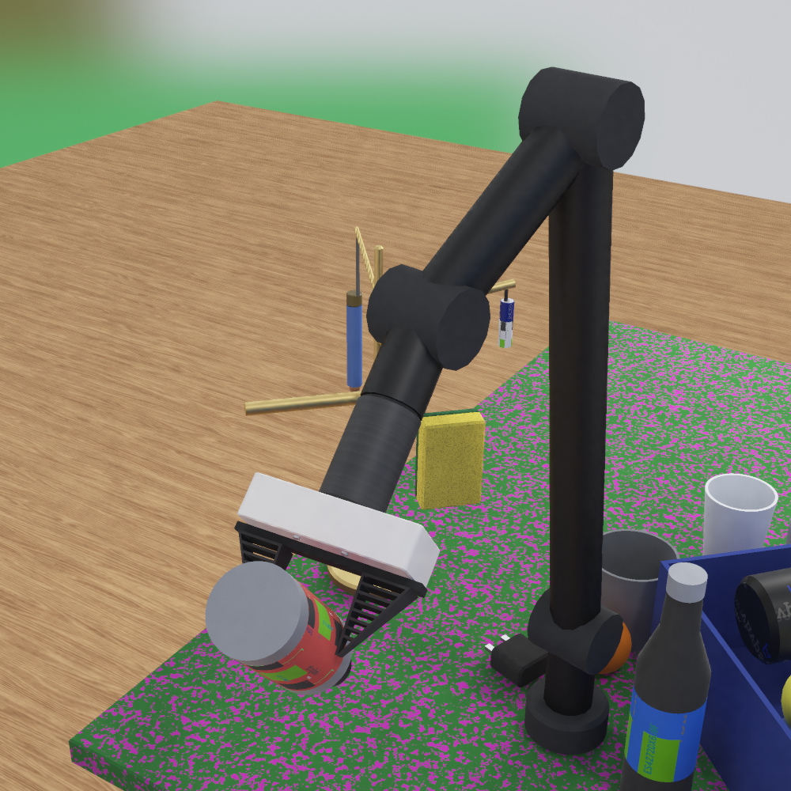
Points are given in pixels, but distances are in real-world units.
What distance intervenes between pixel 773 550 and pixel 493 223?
547mm

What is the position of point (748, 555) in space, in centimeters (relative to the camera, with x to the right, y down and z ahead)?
(34.1, 15.5, 115.1)

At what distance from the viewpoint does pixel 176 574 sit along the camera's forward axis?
9.251 ft

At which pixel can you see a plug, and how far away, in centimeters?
[518, 660], 114.9 centimeters

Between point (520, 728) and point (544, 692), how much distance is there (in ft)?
0.154

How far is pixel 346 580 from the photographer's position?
1.279 m

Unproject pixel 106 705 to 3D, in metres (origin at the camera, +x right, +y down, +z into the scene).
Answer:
(-0.588, 0.630, 2.424)

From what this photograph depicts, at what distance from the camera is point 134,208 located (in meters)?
5.167

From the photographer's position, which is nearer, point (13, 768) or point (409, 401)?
point (409, 401)

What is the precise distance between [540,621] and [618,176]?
4.870m

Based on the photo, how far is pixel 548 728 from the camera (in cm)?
106.3

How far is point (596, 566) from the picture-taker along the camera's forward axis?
3.245 ft

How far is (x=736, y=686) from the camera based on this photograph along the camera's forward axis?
1.006 meters

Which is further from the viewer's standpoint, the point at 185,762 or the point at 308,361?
the point at 308,361

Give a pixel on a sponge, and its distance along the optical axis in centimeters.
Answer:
(449, 459), 104.6 centimeters

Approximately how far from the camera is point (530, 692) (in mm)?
1097

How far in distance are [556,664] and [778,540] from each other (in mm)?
452

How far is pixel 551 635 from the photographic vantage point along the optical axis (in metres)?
1.034

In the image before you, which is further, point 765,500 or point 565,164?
point 765,500
